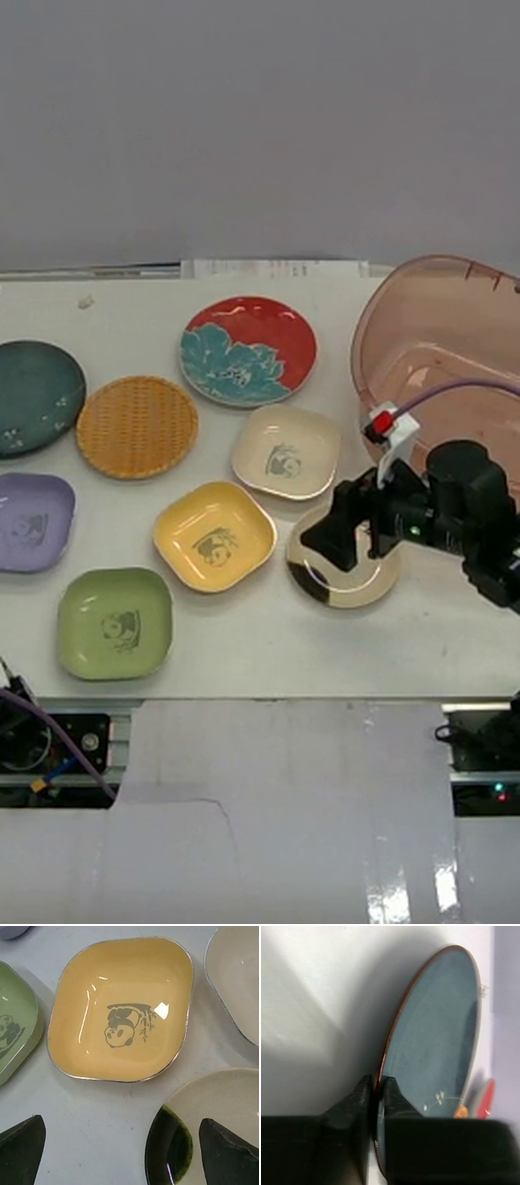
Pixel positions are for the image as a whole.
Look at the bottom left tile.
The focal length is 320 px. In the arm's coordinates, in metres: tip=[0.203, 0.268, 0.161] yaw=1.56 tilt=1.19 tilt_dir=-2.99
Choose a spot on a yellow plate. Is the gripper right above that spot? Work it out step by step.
Yellow plate: at (118, 977)
Spot straight below the gripper: (185, 1149)
Offset right in the picture ≈ -0.064 m
Offset up in the picture ≈ 0.181 m
Picture right, in the arm's axes = (cos(yaw), sin(yaw)) = (cos(1.56), sin(1.56)) = (0.011, 1.000)
Picture up, in the arm's axes = (-sin(yaw), cos(yaw)) = (-1.000, 0.011)
Move = offset right × picture right + offset up × picture up = -0.064 × (0.011, 1.000) + 0.181 × (-1.000, 0.011) = (-0.182, -0.062) m
Goal = tip + move = (0.203, 0.268) + (-0.182, -0.062) = (0.021, 0.206) m
Length of the move = √((-0.182)² + (-0.062)²) = 0.192 m
Lined up (within 0.02 m)? 0.192 ≥ 0.02, so no
